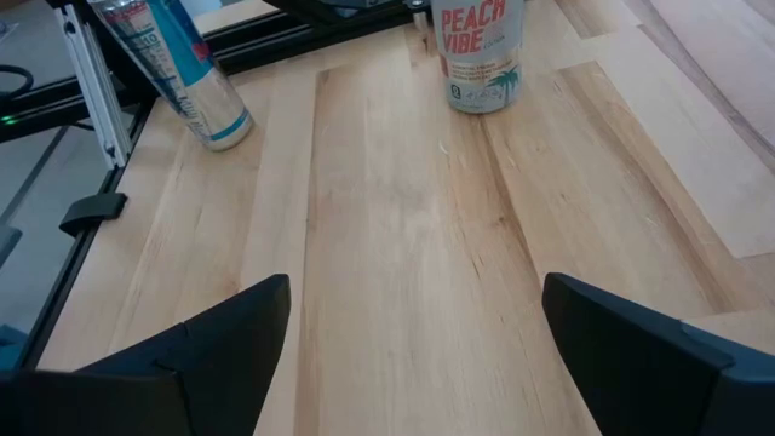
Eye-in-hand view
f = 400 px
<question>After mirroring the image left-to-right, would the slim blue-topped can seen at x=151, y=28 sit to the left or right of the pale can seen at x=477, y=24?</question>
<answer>Right</answer>
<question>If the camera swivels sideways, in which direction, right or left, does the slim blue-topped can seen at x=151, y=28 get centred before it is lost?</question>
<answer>Left</answer>
